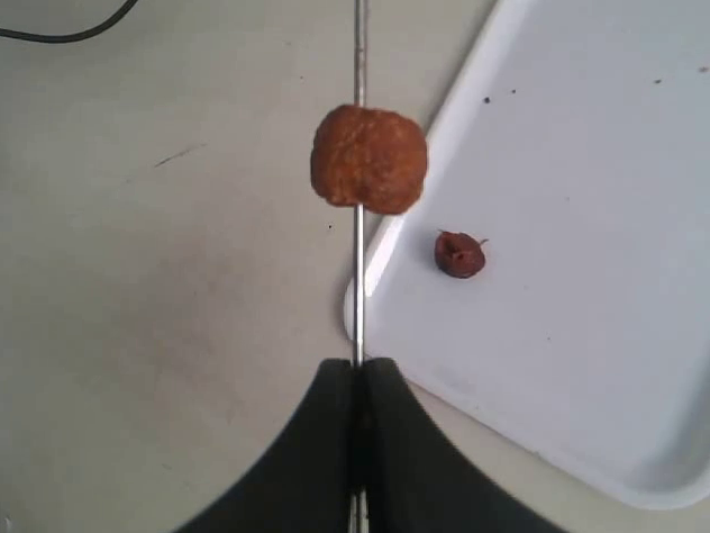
white tray visible ... 1
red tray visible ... 0
nearer of the spot at (x=643, y=231) and the spot at (x=311, y=34) ... spot at (x=643, y=231)
